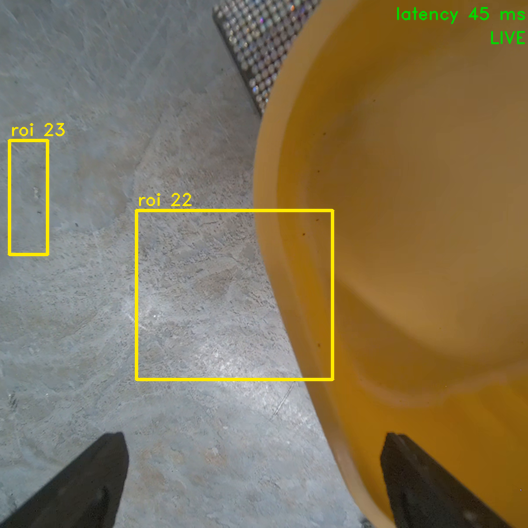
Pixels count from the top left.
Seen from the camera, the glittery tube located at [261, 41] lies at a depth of 11.8 cm.
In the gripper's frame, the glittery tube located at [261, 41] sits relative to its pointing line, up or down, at 11.3 cm up.
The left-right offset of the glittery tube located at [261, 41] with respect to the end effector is 0.2 cm right.
